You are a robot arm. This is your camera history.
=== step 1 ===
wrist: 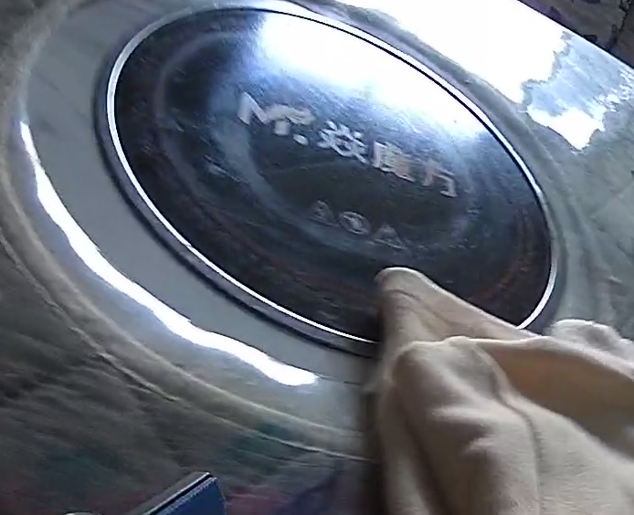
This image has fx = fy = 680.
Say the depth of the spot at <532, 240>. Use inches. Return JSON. {"value_in": 13.1}
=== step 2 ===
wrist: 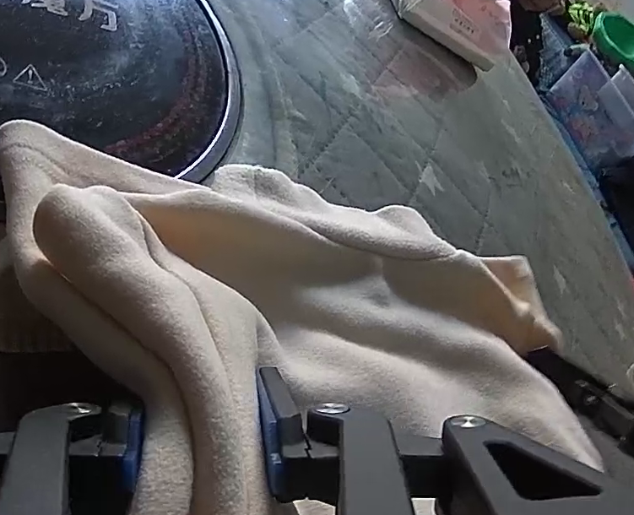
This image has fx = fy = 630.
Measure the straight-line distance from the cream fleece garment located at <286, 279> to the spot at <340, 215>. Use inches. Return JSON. {"value_in": 1.9}
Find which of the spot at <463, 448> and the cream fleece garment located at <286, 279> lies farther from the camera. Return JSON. {"value": "cream fleece garment located at <286, 279>"}
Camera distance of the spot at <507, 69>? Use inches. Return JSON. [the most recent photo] {"value_in": 26.2}
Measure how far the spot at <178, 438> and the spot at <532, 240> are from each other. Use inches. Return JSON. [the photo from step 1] {"value_in": 8.6}
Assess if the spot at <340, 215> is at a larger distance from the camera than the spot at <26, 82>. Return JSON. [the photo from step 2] {"value": true}
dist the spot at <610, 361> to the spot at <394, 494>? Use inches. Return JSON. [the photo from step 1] {"value_in": 4.2}
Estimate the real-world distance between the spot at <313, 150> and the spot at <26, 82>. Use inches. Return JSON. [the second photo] {"value_in": 5.5}
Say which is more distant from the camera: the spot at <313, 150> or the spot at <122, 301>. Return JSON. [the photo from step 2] {"value": "spot at <313, 150>"}
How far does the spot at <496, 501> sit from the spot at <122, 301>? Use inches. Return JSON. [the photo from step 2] {"value_in": 3.5}
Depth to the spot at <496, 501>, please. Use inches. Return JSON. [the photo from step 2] {"value_in": 3.0}
